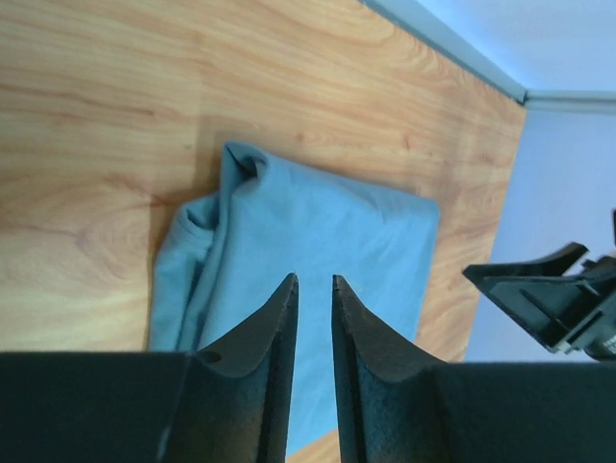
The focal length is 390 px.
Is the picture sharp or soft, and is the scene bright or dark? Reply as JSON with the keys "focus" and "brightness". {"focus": "soft", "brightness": "bright"}
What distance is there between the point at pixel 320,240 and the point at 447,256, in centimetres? 33
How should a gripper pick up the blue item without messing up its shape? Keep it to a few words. Pinch all layers together, lift slowly
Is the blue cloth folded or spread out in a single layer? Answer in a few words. Folded
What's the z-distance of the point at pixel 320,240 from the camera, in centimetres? 26
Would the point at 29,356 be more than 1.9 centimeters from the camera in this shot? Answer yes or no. yes
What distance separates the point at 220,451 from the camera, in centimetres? 4
